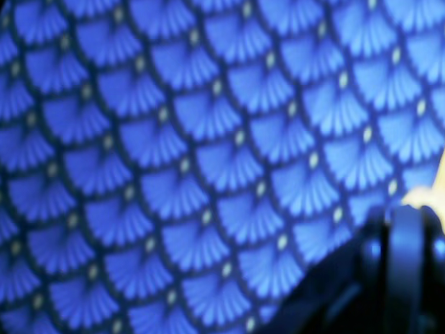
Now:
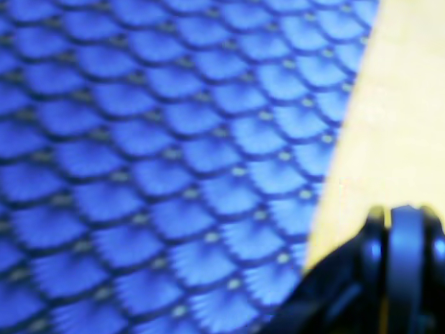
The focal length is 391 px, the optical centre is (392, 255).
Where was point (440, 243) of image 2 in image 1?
on the gripper
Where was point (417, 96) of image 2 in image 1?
out of view
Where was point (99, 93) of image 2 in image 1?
out of view
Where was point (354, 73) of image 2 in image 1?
out of view
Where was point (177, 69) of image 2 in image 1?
out of view
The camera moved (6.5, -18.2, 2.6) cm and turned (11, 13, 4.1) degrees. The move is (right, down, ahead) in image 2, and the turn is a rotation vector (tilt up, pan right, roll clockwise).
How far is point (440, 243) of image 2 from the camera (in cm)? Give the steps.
In image 1: it moves with the camera, so can't triangulate
Depth ≈ 10.0 cm
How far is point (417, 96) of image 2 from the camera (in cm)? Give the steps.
In image 1: out of view, so can't triangulate
Depth ≈ 26.1 cm
